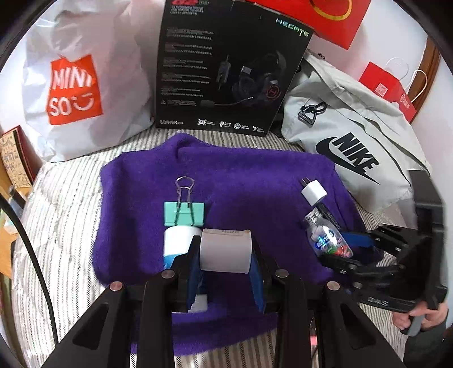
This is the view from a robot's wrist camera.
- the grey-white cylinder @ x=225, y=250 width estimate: 3 cm.
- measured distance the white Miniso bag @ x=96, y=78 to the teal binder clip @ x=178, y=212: 17 cm.
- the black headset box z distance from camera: 18 cm.
